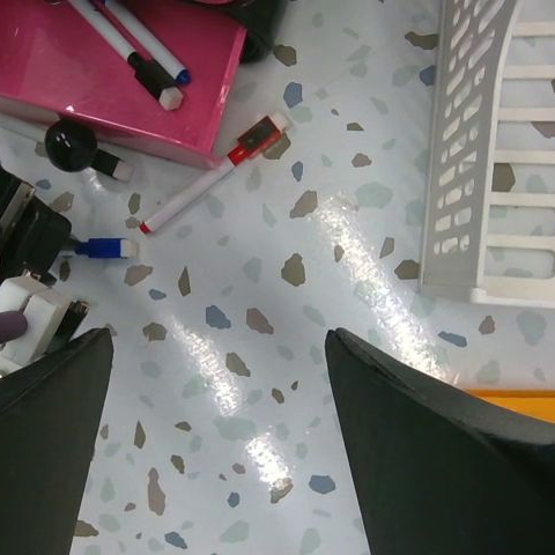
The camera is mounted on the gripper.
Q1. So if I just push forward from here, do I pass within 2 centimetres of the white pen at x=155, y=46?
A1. no

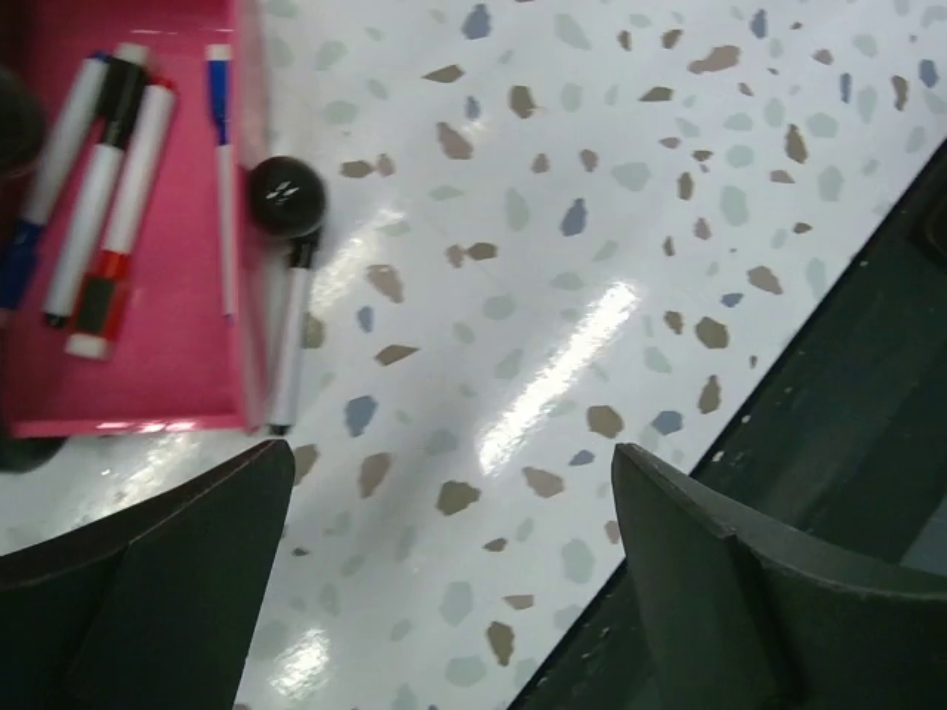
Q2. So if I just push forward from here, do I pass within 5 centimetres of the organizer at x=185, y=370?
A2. no

